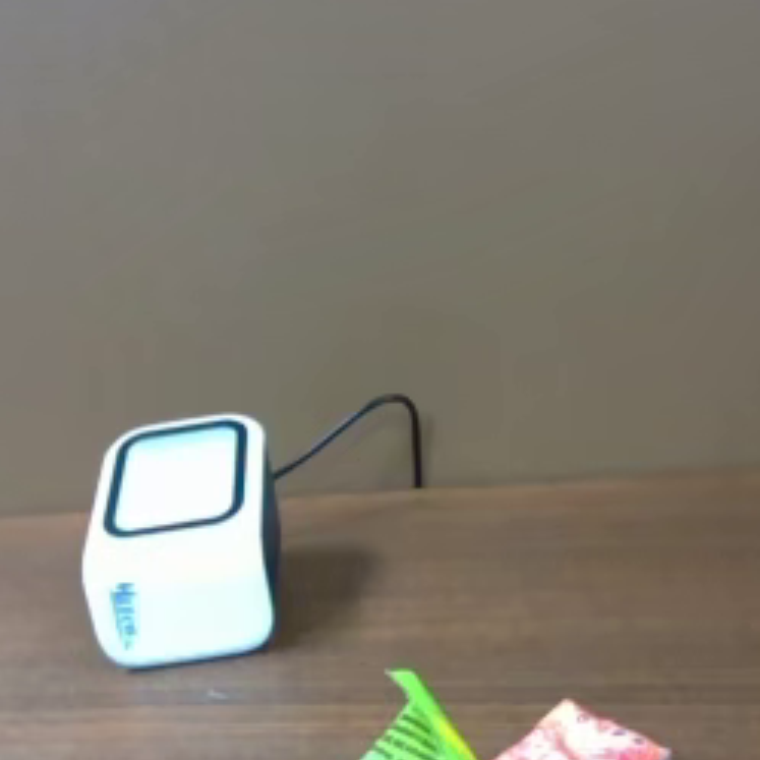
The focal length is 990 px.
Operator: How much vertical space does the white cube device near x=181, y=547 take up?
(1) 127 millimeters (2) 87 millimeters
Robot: 2
